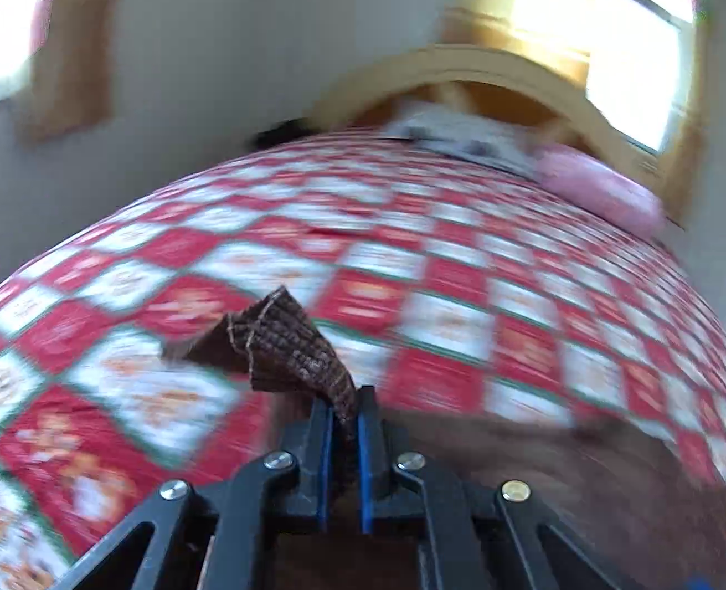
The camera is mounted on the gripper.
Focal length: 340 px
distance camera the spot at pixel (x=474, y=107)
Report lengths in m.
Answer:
1.363 m.
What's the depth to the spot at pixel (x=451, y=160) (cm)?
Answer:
About 122.8 cm from the camera.
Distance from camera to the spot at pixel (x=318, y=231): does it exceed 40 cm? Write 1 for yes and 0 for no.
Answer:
1
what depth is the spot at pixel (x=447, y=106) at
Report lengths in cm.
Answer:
Somewhere near 139.2 cm.
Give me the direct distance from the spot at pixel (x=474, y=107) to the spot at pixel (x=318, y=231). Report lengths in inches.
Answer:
That's roughly 51.1 in.
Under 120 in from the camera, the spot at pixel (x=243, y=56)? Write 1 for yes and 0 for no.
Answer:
1
